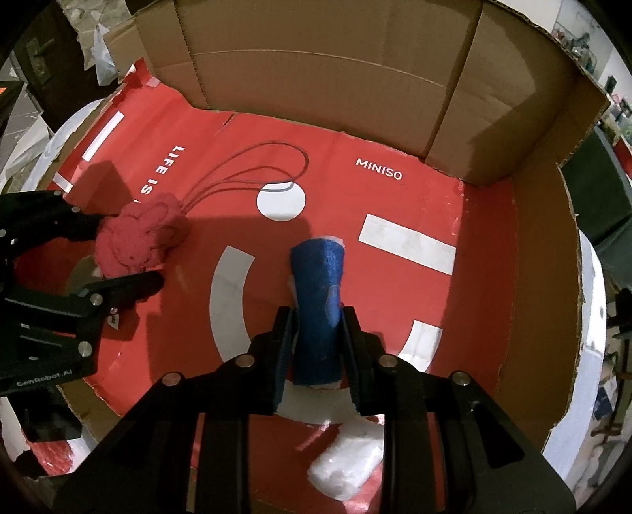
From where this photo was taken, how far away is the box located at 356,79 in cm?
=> I'd say 13.1 centimetres.
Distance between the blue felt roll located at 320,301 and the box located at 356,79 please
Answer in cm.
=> Just about 14.1 centimetres.
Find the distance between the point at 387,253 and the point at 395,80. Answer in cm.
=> About 11.2 centimetres.
